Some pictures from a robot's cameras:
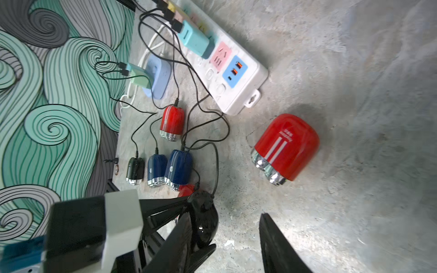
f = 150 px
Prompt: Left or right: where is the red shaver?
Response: right

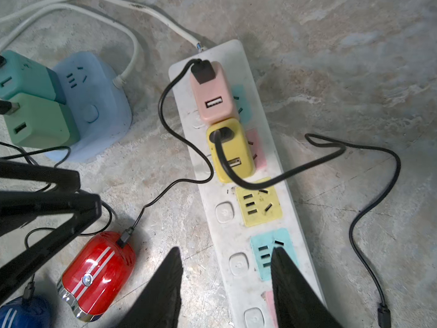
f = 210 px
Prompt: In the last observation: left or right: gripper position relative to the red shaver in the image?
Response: right

